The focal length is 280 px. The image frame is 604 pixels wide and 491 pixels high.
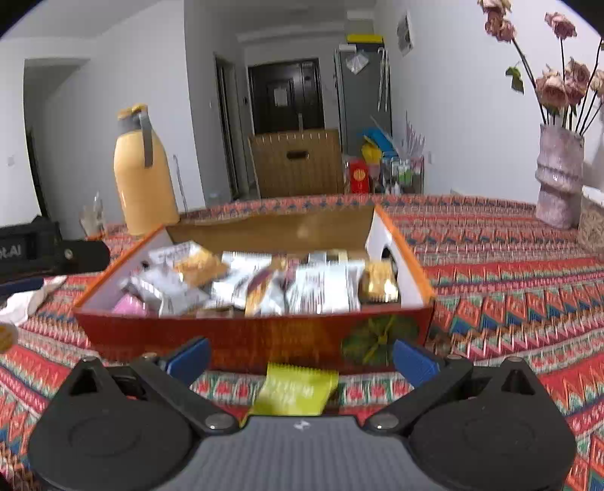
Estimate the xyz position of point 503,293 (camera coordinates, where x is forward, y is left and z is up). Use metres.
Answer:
(0.281, -0.246, -0.026)

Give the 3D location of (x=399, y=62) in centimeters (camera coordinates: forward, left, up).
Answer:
(188.7, -85.9, 188.8)

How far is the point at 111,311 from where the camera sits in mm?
258

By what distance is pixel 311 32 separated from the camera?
124.66 inches

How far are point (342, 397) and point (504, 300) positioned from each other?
0.230 meters

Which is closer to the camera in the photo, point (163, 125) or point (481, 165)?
point (481, 165)

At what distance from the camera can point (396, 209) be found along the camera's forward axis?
56.3 centimetres

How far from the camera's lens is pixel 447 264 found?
354 millimetres

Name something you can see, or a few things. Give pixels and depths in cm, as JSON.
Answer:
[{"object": "yellow-green packet", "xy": [296, 389], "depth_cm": 18.6}, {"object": "tablecloth", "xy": [510, 302], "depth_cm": 26.5}, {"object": "box", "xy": [257, 336], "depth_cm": 19.5}]

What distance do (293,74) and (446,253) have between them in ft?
15.477

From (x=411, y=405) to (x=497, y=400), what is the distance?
0.078ft

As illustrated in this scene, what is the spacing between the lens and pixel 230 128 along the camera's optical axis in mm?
3459

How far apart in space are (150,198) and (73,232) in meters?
3.775

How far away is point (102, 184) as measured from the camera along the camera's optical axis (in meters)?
2.613

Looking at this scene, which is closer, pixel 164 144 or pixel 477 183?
pixel 477 183

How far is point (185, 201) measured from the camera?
8.958 ft

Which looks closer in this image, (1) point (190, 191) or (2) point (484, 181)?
(2) point (484, 181)

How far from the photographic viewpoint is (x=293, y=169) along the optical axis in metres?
1.132
